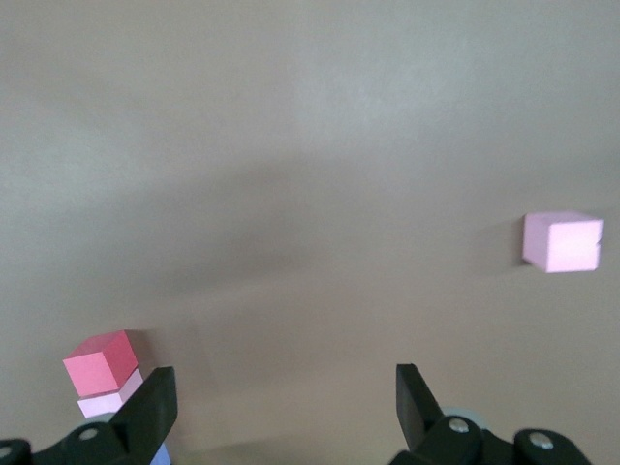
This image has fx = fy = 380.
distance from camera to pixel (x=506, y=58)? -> 450 millimeters.
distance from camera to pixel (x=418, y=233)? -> 508 millimeters.
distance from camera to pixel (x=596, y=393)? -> 566 millimeters.
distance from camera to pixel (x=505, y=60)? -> 451 millimeters.
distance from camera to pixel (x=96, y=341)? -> 536 millimeters.
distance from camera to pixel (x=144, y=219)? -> 511 millimeters.
